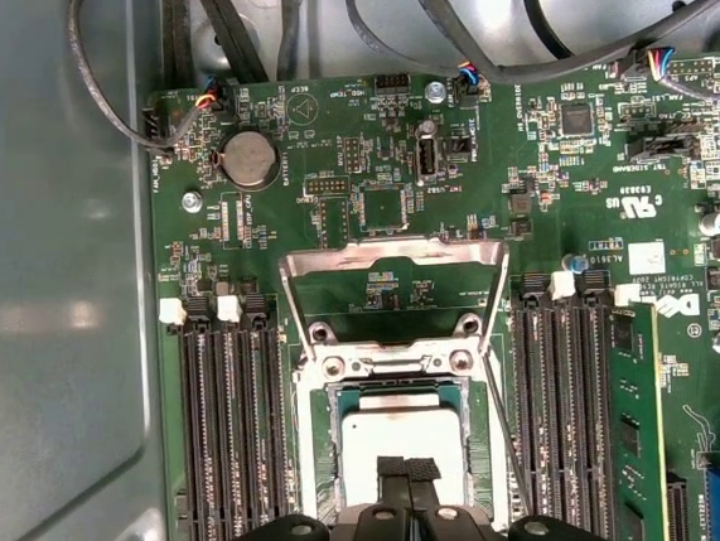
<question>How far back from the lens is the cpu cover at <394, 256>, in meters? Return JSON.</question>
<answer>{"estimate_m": 0.185}</answer>
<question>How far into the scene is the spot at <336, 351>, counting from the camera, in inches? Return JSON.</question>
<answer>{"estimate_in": 7.1}</answer>
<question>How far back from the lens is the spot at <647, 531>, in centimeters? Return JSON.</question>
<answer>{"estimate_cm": 15.7}</answer>
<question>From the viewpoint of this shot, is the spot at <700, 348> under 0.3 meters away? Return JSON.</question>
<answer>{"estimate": true}</answer>
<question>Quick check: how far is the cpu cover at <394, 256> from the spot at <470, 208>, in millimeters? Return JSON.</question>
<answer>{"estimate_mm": 34}</answer>
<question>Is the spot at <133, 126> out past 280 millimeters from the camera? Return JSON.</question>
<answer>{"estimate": false}</answer>
